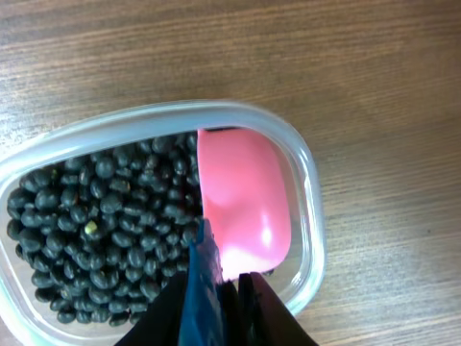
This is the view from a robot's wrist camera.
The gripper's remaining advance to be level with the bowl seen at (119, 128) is 5.1 centimetres.
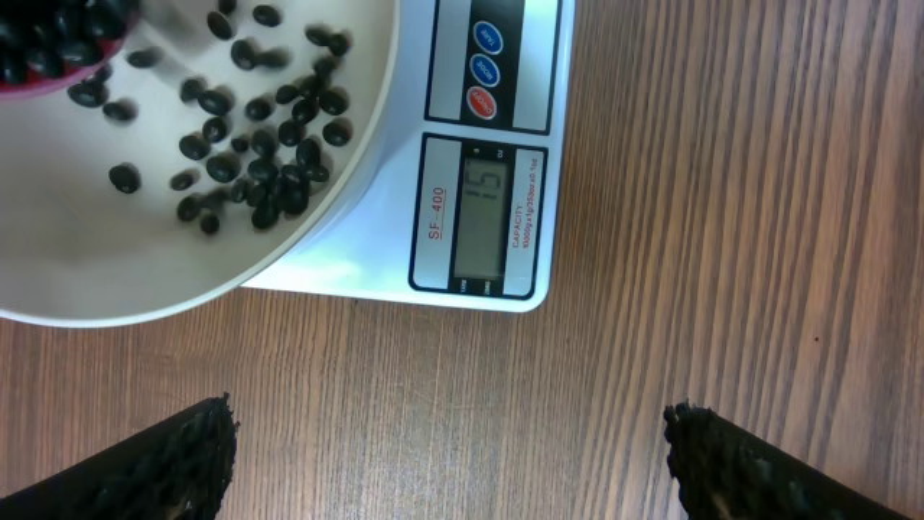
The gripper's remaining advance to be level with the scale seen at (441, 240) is 11.5 centimetres.
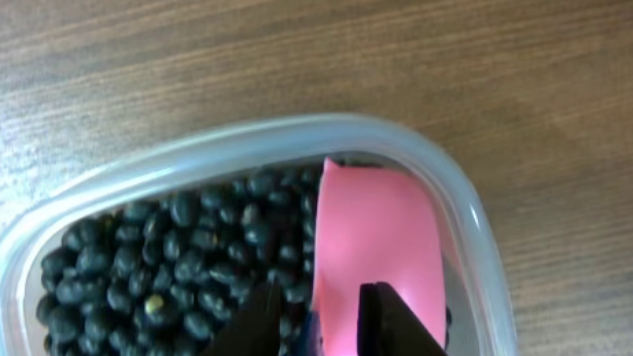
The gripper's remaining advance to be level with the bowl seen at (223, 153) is 4.6 centimetres.
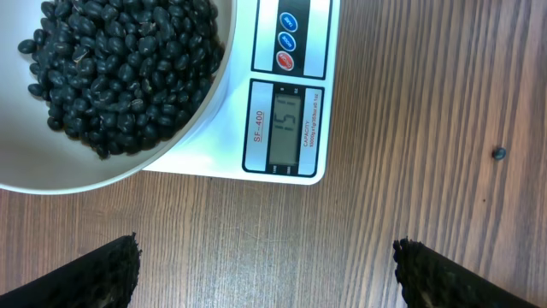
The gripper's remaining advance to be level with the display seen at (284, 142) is 11.6 centimetres.
